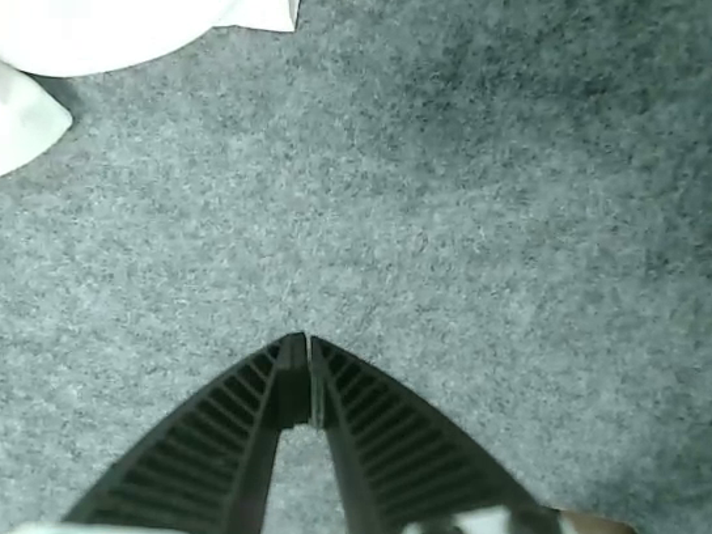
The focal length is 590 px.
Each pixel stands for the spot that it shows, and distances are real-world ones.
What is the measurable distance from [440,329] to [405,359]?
18mm

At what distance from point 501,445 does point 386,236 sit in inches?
3.73

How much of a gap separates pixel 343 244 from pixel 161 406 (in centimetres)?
9.6

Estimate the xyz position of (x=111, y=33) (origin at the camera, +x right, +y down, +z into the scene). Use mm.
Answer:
(-67, -65, 161)

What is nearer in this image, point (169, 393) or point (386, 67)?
point (386, 67)

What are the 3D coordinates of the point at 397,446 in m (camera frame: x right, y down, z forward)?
(0.007, 0.029, 0.097)

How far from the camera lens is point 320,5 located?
17.2 cm

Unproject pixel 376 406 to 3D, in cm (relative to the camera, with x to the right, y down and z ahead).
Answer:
(0.4, 2.5, 10.7)

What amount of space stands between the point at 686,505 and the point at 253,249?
0.640 feet

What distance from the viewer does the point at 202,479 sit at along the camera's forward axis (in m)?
0.090

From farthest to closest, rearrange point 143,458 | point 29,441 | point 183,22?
point 29,441
point 183,22
point 143,458

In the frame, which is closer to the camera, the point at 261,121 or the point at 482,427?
the point at 261,121

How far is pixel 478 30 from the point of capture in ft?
0.575

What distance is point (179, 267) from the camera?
0.669 ft

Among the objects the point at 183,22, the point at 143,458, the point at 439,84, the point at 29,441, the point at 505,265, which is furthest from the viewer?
the point at 29,441

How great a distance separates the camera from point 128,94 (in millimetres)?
181

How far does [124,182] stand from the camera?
0.629ft

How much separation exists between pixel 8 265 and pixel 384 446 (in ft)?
0.546

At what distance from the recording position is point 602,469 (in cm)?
23.2

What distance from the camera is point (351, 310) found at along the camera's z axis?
21.0cm

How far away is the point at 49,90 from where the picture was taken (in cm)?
18.0

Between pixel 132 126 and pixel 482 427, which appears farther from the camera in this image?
pixel 482 427

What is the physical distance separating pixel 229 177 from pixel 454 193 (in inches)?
2.91
